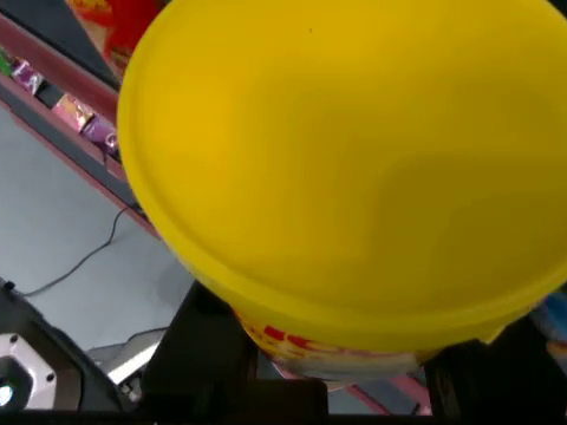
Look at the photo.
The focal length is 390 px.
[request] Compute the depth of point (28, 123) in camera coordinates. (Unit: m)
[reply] Somewhere near 1.482 m.
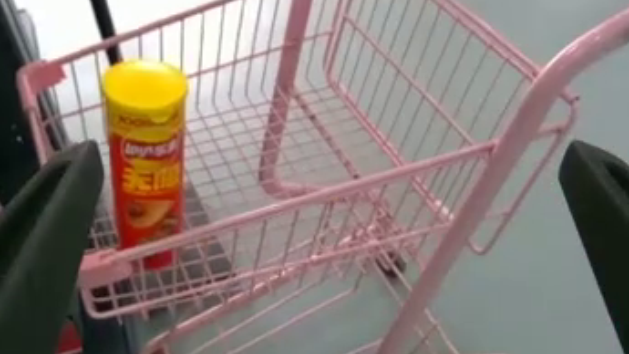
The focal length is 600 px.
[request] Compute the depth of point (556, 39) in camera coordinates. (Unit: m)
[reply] Somewhere near 2.167 m.
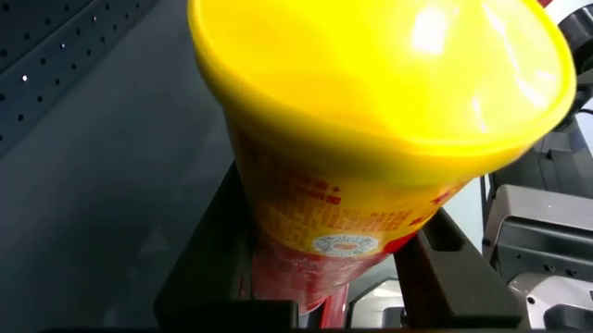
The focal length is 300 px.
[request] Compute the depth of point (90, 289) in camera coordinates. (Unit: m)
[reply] Somewhere near 0.214 m.
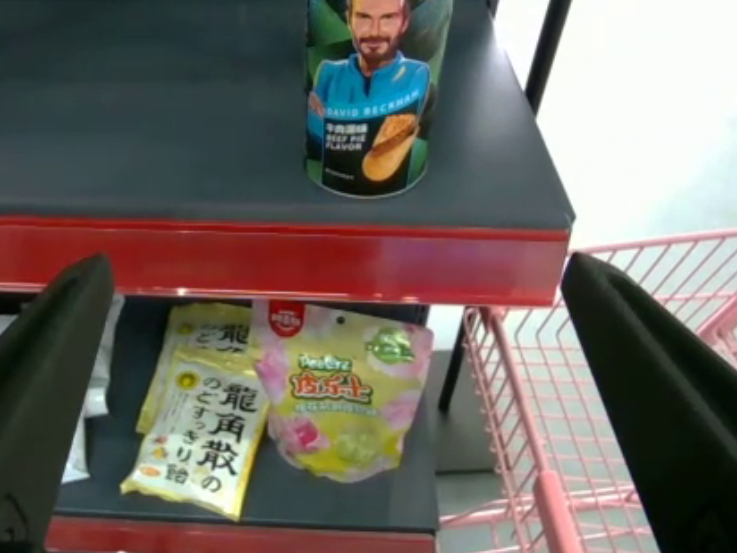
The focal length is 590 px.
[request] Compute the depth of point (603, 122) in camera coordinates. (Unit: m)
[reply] Somewhere near 2.335 m.
